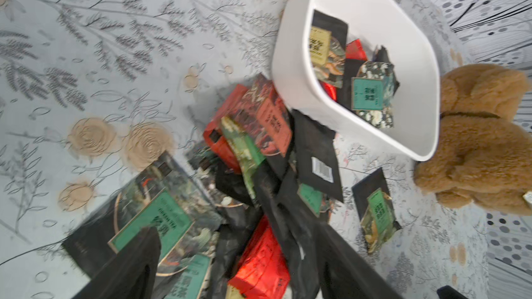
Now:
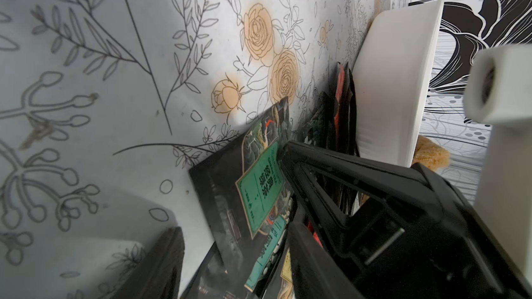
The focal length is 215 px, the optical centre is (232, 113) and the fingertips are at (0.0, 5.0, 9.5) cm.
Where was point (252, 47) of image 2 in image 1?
[88, 150]
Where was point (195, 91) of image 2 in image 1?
[40, 209]
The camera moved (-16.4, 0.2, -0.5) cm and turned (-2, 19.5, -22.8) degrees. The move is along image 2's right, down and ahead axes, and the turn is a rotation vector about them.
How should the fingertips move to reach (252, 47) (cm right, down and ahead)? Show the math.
In image 1: (88, 150)
Lens distortion: small
With the camera's turn undone = (88, 150) rotated by (2, -19.5, 22.8) degrees = (-58, 55)
Parallax in x = -58 − 252 = -310 px
Pixels from centre = -58 − 232 = -290 px
Depth = (focal length × move right − pixels from centre × move ahead) ÷ parallax = (215 × (-16.4) − (-290) × (-0.5)) ÷ (-310) = (-3526 − 145) ÷ (-310) = -3671 ÷ (-310) = 11.8 cm
Right of the camera ≈ 1.1 cm
Down from the camera ≈ -3.4 cm
From the fingertips = (right, down, depth) − fingertips = (1.1, -3.4, 11.8) − (0.0, 5.0, 9.5) = (1.1, -8.4, 2.3) cm
Between the fingers? no
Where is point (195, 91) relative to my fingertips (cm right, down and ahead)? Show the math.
In image 1: (40, 209)
Lens distortion: small
With the camera's turn undone = (40, 209) rotated by (2, -19.5, 22.8) degrees = (-198, 106)
Parallax in x = -198 − 195 = -393 px
Pixels from centre = -198 − 232 = -430 px
Depth = (focal length × move right − pixels from centre × move ahead) ÷ parallax = (215 × (-16.4) − (-430) × (-0.5)) ÷ (-393) = (-3526 − 215) ÷ (-393) = -3741 ÷ (-393) = 9.5 cm
Right of the camera = (x − centre x) × depth ÷ focal length = (195 − 232) × 9.5 ÷ 215 = -1.6 cm
Down from the camera = (y − centre y) × depth ÷ focal length = (91 − 113) × 9.5 ÷ 215 = -1.0 cm
From the fingertips = (right, down, depth) − fingertips = (-1.6, -1.0, 9.5) − (0.0, 5.0, 9.5) = (-1.6, -6.0, 0.0) cm
Between the fingers? no
